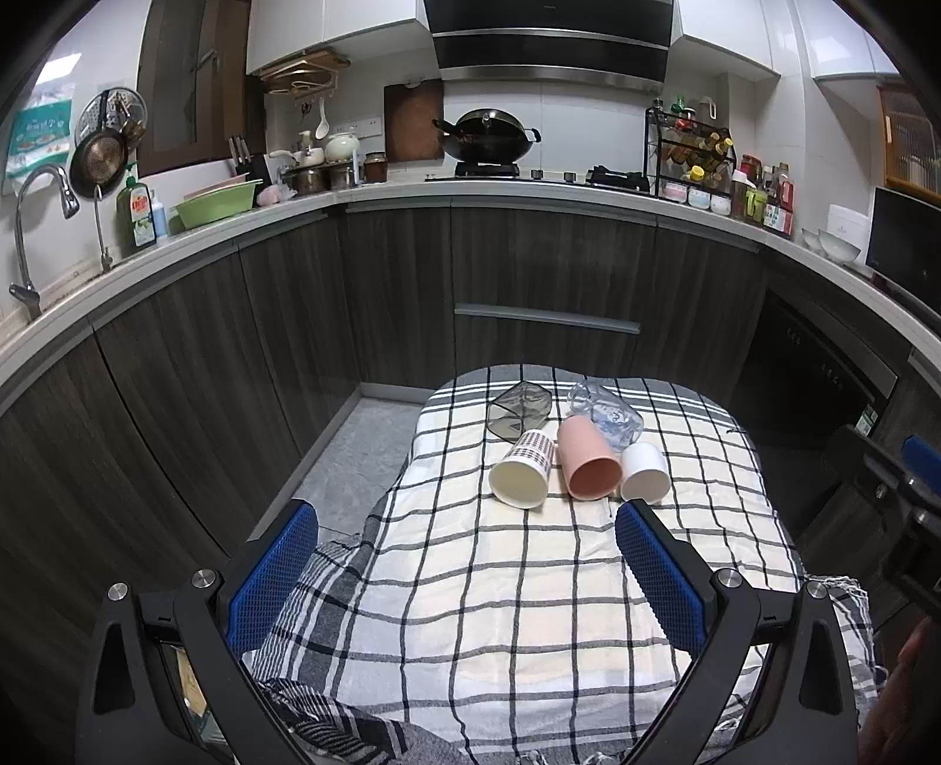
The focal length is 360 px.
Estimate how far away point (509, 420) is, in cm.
57.4
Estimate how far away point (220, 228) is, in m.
0.564
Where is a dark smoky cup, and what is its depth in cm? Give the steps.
Location: (521, 409)
Edges: (489, 431), (549, 392)
Apparent span = √((549 − 489)² + (431 − 392)²) = 72 px
Actual span ≈ 11.3 cm
Depth = focal length × actual span ÷ apparent span = 360 × 11.3 ÷ 72 = 56.5 cm
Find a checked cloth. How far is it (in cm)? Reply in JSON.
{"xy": [500, 595], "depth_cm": 33.8}
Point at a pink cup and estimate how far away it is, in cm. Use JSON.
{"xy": [589, 465], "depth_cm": 44.4}
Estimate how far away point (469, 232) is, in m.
0.979
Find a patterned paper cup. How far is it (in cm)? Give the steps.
Location: (522, 475)
Edges: (496, 463), (550, 472)
Apparent span = √((550 − 496)² + (472 − 463)²) = 55 px
Actual span ≈ 6.4 cm
Depth = focal length × actual span ÷ apparent span = 360 × 6.4 ÷ 55 = 41.9 cm
